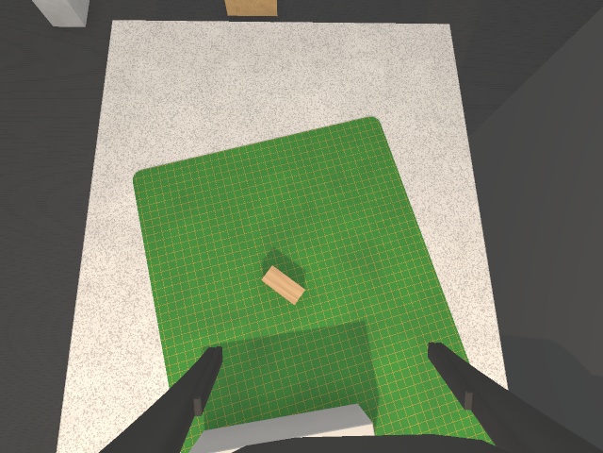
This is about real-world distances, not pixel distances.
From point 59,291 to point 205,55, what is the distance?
0.970m

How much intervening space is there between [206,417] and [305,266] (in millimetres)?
210

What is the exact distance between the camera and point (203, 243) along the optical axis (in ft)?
1.464

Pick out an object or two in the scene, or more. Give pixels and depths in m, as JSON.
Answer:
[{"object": "block", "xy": [283, 285], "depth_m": 0.418}]

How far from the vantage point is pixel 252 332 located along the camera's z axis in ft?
1.383

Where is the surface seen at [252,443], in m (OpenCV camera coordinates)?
(-0.048, 0.209, 0.330)

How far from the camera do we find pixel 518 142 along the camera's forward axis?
2.428 feet

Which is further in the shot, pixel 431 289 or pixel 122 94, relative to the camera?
pixel 122 94

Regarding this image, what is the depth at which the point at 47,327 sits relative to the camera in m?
1.064

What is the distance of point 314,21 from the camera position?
138.9 cm

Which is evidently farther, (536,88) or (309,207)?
(536,88)

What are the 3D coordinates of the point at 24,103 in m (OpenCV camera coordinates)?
(-1.013, -0.449, 1.247)

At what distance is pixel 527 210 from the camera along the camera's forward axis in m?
0.718

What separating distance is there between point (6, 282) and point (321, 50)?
1.213m

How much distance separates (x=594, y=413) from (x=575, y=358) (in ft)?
0.283

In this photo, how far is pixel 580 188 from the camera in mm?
586

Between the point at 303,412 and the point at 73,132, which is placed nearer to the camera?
the point at 303,412

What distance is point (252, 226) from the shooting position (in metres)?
0.454
